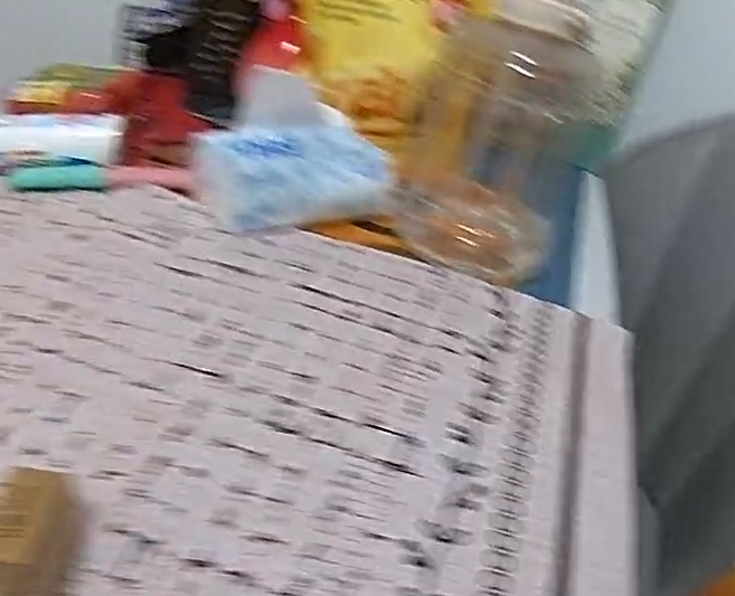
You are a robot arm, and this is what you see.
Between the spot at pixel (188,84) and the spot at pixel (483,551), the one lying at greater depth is the spot at pixel (188,84).
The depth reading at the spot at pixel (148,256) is forty-five centimetres.
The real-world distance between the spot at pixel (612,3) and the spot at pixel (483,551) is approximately sixty-nine centimetres.
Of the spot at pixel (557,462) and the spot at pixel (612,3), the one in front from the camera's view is the spot at pixel (557,462).
